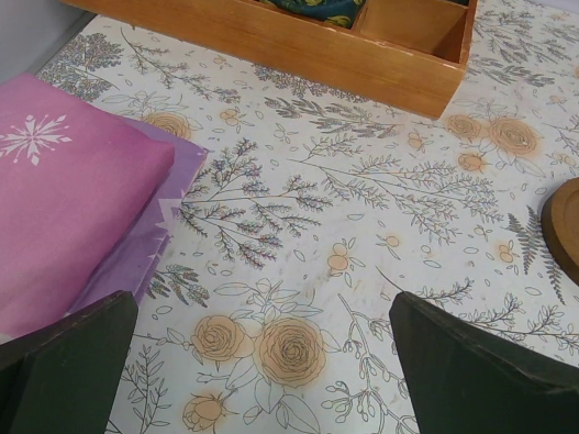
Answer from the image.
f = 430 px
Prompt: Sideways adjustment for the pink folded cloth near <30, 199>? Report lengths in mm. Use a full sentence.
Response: In the left-right direction, the pink folded cloth near <30, 199> is displaced from the claw by 117 millimeters to the left.

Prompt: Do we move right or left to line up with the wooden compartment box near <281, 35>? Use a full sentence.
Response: With the gripper as reference, the wooden compartment box near <281, 35> sits to the right.

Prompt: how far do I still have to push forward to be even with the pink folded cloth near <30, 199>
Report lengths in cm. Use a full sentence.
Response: Ignoring sideways offset, the pink folded cloth near <30, 199> is ahead of the fingertips along the tool axis by 7.4 centimeters.

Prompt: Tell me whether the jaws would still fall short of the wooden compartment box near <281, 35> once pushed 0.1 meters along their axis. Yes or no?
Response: Yes

